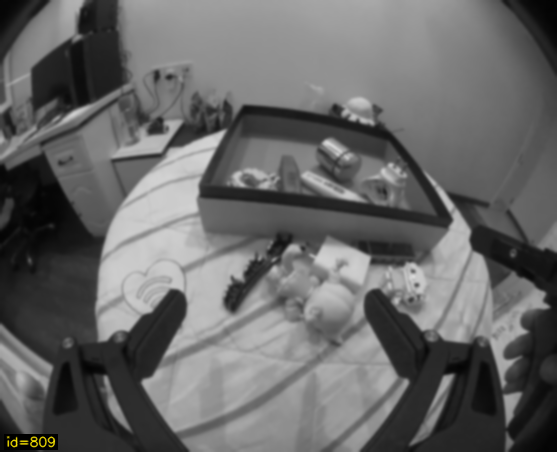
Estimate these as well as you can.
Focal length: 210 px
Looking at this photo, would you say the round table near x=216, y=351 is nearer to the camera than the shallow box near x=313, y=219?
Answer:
yes
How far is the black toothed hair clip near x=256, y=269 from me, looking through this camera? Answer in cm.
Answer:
approximately 18.4 cm
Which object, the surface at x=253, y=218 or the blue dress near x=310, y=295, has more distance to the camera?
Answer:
the surface at x=253, y=218
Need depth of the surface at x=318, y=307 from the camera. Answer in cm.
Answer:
approximately 14.5 cm
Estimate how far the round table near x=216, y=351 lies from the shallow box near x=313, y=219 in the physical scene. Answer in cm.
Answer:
approximately 14.2 cm
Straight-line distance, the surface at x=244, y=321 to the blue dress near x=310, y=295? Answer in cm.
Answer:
approximately 5.6 cm
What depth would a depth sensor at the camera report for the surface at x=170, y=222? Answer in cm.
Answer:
approximately 21.5 cm
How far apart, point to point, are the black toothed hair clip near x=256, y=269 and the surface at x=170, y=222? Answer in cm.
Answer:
approximately 11.0 cm
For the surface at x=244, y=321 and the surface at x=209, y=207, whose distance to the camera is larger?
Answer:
the surface at x=209, y=207
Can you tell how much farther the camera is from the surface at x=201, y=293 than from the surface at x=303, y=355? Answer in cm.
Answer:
approximately 2.5 cm
